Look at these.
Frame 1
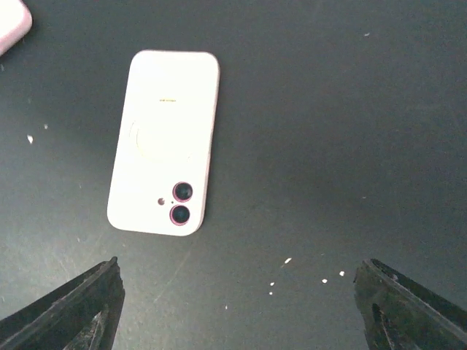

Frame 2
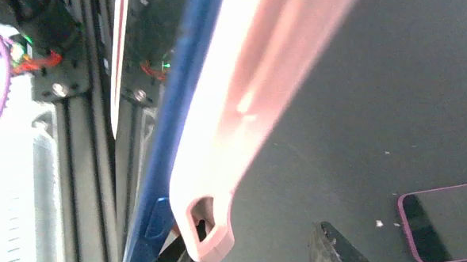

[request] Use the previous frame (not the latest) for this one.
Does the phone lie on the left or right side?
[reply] left
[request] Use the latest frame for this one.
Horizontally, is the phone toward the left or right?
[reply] right
